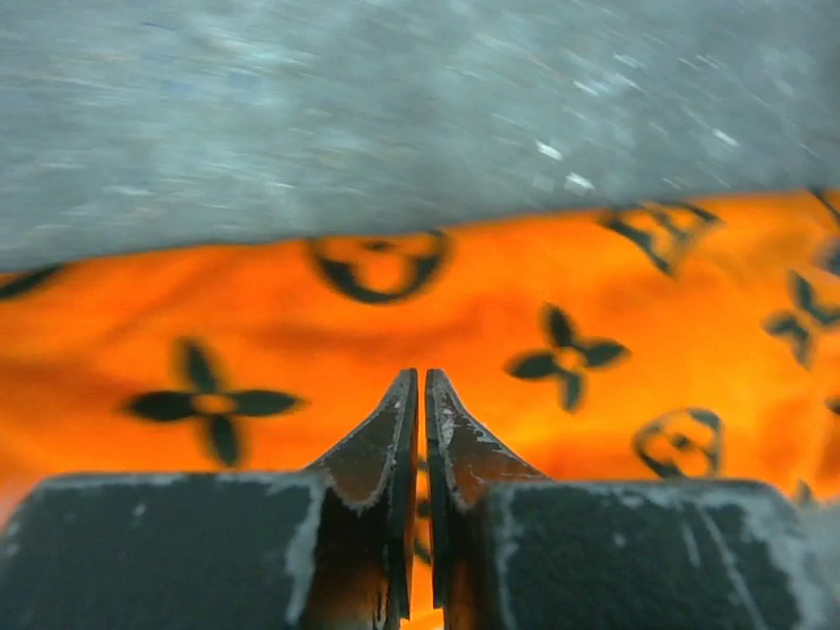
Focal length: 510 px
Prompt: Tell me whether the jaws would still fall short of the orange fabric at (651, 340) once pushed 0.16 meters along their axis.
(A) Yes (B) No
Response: B

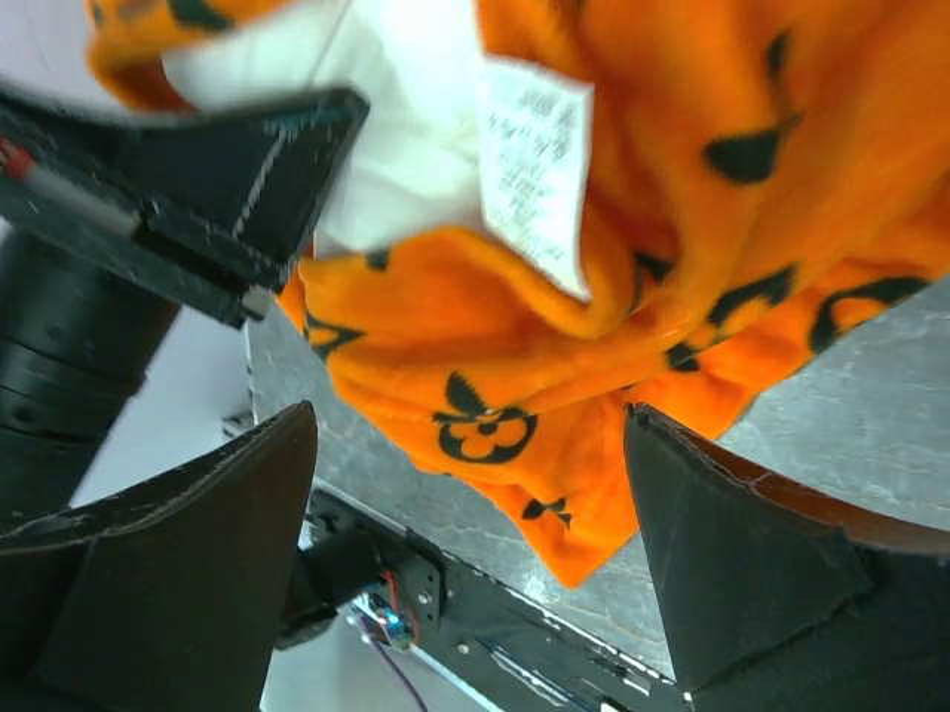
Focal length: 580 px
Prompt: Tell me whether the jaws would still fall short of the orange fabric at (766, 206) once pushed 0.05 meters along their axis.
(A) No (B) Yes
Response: B

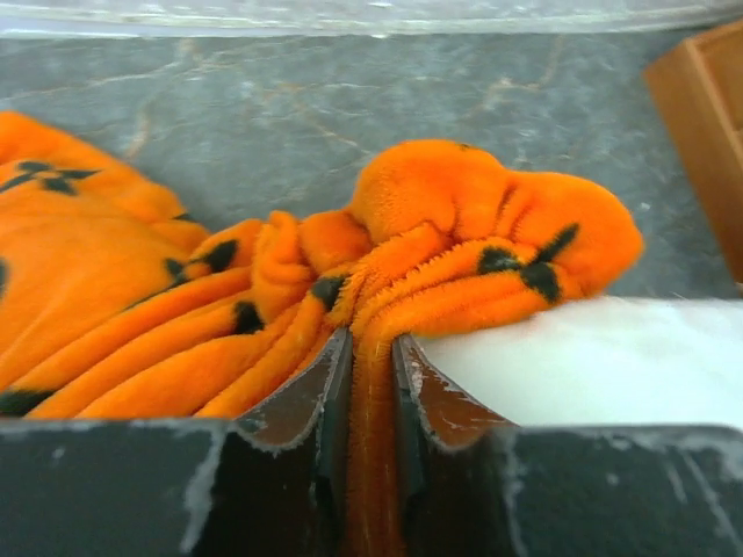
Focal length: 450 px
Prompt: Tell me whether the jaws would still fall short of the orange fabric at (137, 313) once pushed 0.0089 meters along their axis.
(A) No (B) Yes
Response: B

